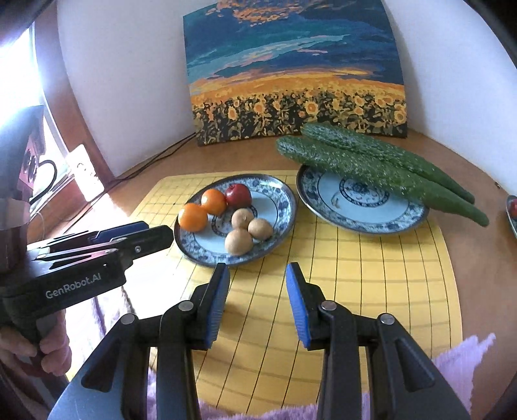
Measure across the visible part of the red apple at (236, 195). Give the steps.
Physical span ≈ 2.9 cm
Endpoints: (226, 198), (250, 193)
Span in the image = sqrt((250 - 226)^2 + (198 - 193)^2) = 25 px
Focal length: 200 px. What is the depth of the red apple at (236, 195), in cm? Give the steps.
Distance = focal length * physical span / span in the image = 200 * 2.9 / 25 = 23.2 cm
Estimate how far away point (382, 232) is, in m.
0.16
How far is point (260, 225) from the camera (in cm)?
19.1
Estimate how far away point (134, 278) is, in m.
0.20
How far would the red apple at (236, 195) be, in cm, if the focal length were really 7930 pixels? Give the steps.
Distance = focal length * physical span / span in the image = 7930 * 2.9 / 25 = 919.9 cm
